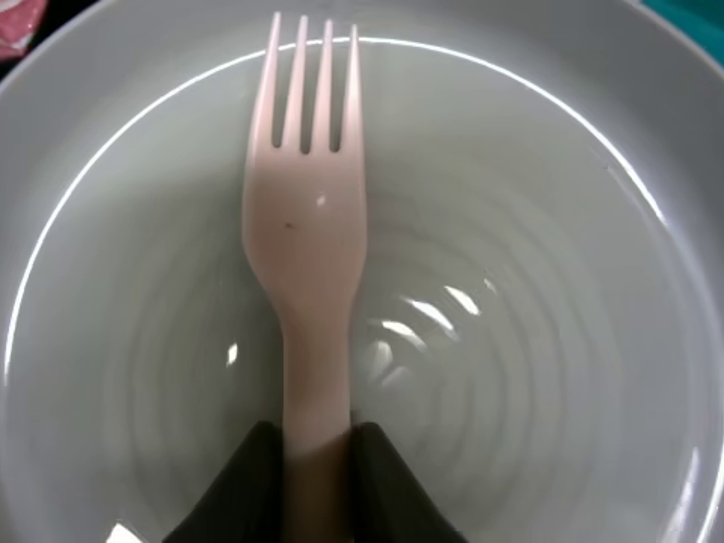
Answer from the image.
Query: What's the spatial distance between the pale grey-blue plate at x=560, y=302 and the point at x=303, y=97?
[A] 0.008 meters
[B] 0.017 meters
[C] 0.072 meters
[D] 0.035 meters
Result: [C] 0.072 meters
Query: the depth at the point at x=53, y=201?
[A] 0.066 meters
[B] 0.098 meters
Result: [B] 0.098 meters
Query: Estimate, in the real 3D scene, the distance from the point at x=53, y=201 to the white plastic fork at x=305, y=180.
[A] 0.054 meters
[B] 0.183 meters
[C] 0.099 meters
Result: [A] 0.054 meters
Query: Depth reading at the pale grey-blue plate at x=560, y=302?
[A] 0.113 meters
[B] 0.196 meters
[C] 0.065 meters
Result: [A] 0.113 meters
